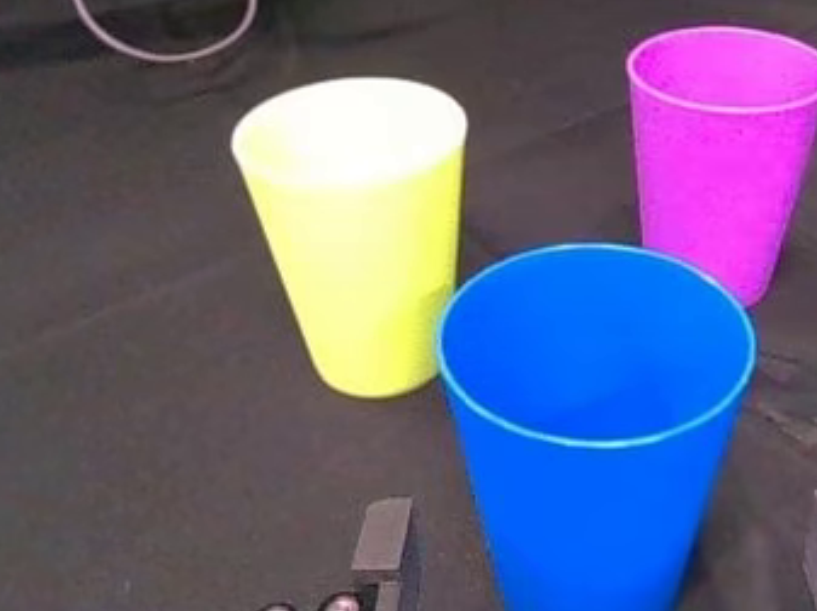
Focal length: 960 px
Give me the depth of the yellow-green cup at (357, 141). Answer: 289 mm
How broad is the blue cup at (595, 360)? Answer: 55 mm
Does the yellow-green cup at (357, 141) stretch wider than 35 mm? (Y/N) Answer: Y
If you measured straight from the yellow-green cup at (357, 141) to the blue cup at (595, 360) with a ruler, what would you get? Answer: 108 mm
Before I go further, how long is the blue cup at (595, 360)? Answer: 90 mm
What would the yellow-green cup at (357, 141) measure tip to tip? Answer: 95 mm
